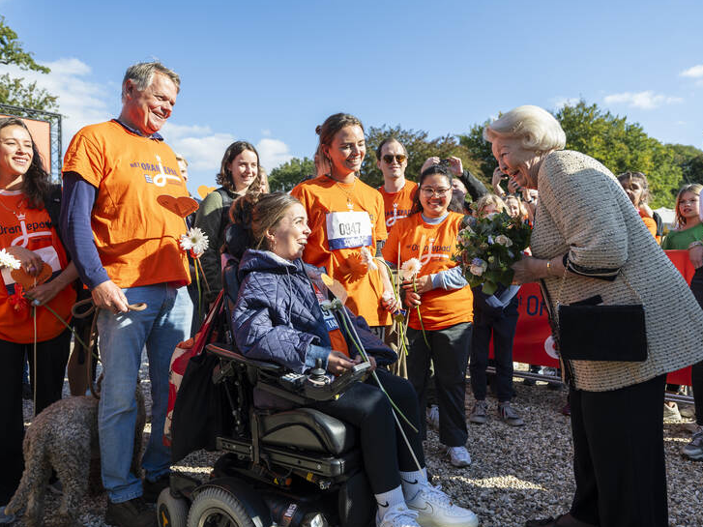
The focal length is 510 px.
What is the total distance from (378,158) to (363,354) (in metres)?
3.07

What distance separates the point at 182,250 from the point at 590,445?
2.36 metres

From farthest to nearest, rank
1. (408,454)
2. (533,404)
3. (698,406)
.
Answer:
(533,404)
(698,406)
(408,454)

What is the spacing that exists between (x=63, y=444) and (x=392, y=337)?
216cm

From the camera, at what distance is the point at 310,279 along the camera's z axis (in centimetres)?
272

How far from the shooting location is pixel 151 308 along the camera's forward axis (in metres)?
2.89

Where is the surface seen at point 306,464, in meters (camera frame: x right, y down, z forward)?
(-0.18, 0.81, 2.08)

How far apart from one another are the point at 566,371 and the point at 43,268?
9.35 ft

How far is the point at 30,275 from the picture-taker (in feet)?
9.51

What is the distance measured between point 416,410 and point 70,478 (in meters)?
1.86

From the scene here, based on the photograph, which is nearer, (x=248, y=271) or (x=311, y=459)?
(x=311, y=459)

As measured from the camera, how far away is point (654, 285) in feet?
6.76

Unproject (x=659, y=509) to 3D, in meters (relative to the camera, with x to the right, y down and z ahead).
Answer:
(1.32, 1.05, 2.19)

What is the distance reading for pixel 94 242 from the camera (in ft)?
8.84

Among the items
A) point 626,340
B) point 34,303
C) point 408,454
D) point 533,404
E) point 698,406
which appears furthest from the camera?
point 533,404

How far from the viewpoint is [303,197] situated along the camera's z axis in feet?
10.9

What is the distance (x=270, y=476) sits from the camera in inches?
89.5

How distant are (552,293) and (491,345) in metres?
3.71

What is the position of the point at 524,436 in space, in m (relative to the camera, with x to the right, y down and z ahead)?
(1.48, 1.48, 4.39)

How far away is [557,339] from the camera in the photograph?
87.5 inches

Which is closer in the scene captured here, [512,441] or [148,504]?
[148,504]

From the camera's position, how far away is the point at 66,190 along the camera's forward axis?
105 inches

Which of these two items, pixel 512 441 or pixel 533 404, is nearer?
pixel 512 441
